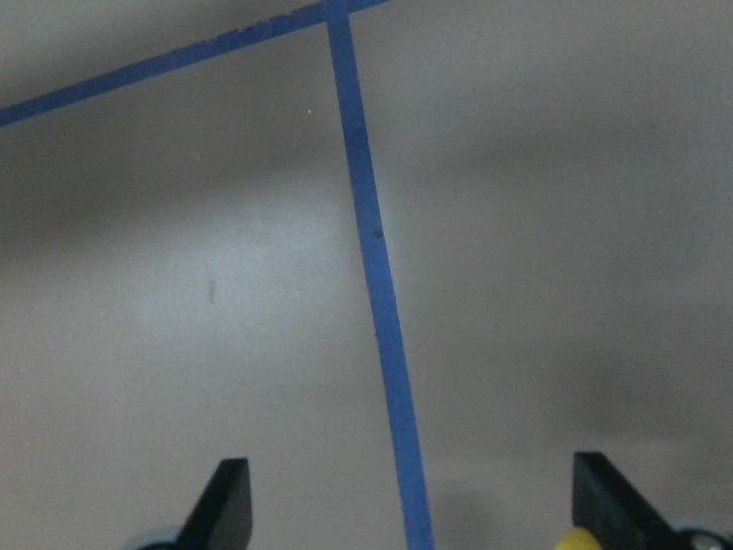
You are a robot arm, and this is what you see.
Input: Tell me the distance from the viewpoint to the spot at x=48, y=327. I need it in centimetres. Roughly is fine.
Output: About 25 cm
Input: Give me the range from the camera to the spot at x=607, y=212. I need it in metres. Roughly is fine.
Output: About 0.19 m
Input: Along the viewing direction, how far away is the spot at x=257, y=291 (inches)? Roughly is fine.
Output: About 9 in
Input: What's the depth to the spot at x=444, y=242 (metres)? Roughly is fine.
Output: About 0.20 m
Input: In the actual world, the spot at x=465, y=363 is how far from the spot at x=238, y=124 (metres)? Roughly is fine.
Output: About 0.14 m
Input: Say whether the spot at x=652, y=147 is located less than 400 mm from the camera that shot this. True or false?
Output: True
